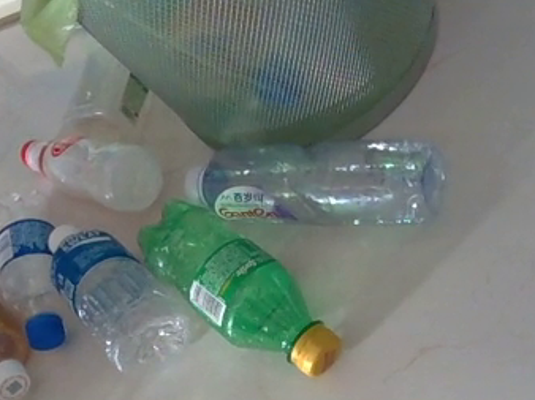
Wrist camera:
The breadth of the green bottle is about 5.7 centimeters.
